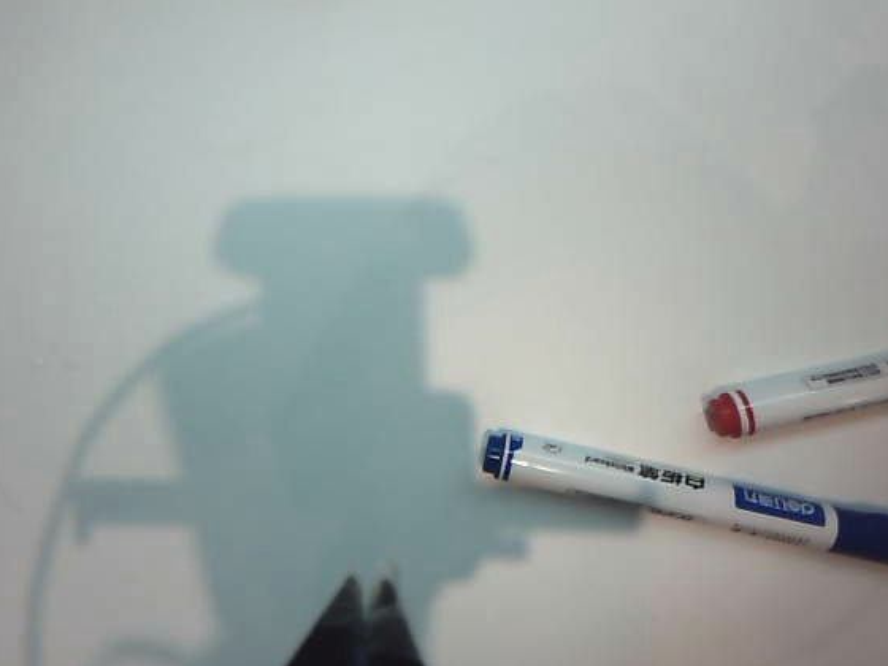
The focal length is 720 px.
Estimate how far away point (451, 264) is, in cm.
25.2
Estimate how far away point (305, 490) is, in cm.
25.1
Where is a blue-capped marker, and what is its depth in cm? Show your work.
Pixel: (520, 459)
Edges: (702, 521), (712, 476)
Apparent span = sqrt((712 - 702)^2 + (521 - 476)^2) = 46 px
Physical span: about 1.5 cm
Distance = focal length * physical span / apparent span = 720 * 1.5 / 46 = 23.5 cm
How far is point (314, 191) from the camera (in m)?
0.26
